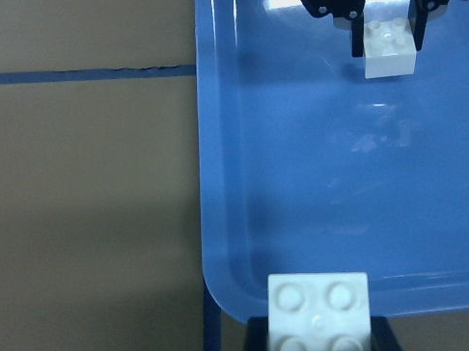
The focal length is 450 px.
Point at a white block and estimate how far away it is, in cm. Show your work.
Position in the image: (319, 311)
Edge pixels: (269, 327), (370, 325)
Apparent span = √((370 - 269)² + (327 - 325)²) = 101 px
True span ≈ 3.0 cm
Depth = focal length × true span / apparent span = 450 × 3.0 / 101 = 13.4 cm
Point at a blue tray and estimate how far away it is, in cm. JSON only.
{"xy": [437, 181], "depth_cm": 29.0}
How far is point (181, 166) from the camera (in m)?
0.295
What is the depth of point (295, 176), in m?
0.291
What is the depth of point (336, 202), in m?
0.284
